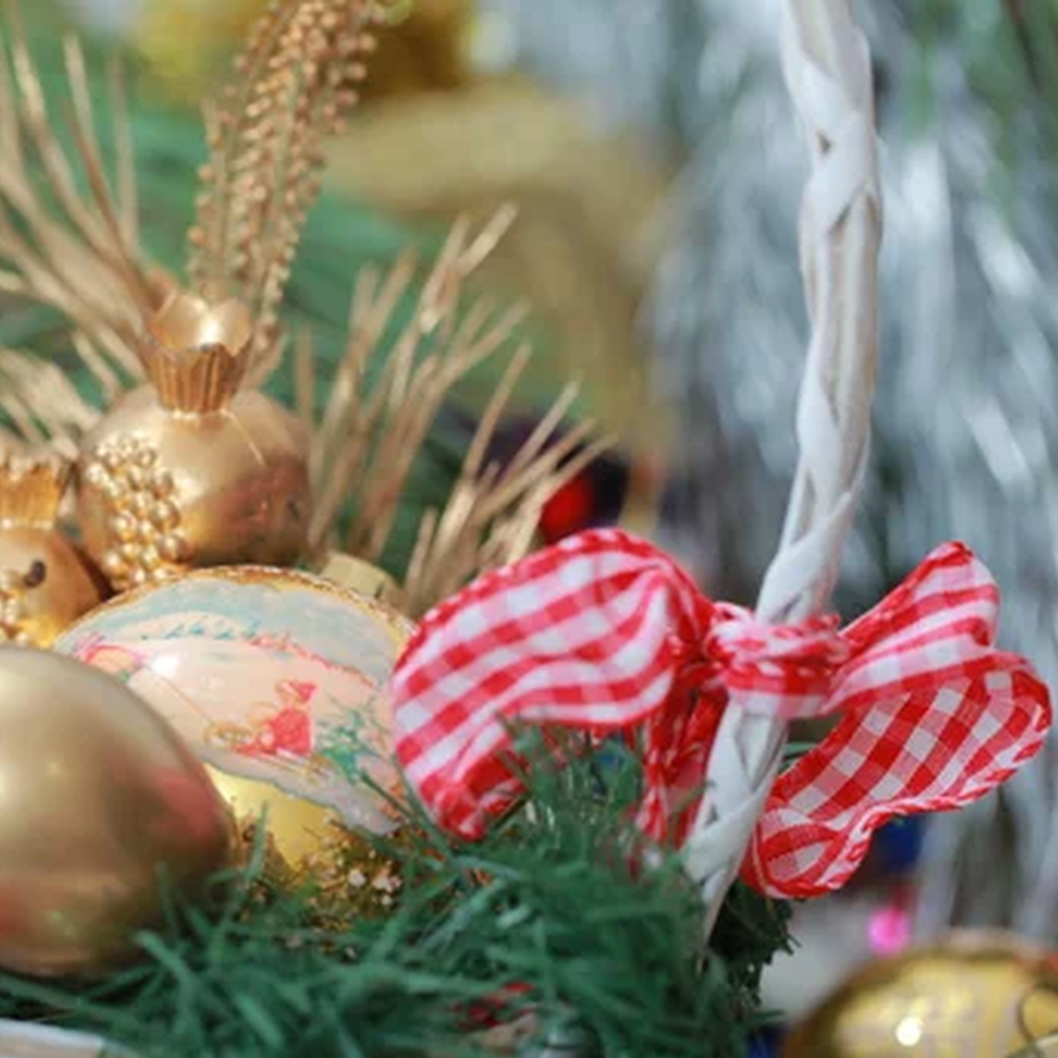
Camera distance of the checkered ribbon?

0.461 m

What's the as-the-crow-flies distance from pixel (828, 779) to the gold bauble at (38, 807)?

0.141 m

How far away from the viewer does the gold bauble at (38, 807) sit?

0.429 m

Estimate how far from the lens pixel (693, 982) is.

0.428 m

